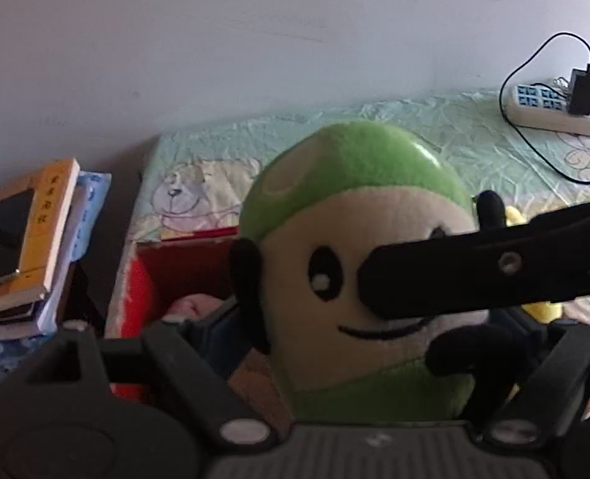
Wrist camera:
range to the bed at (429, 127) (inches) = 26.4
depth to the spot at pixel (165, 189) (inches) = 24.3
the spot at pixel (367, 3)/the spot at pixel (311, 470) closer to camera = spot at pixel (311, 470)
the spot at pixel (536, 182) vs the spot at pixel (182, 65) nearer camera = spot at pixel (536, 182)
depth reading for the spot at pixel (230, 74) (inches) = 27.0
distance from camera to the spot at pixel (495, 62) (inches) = 27.8
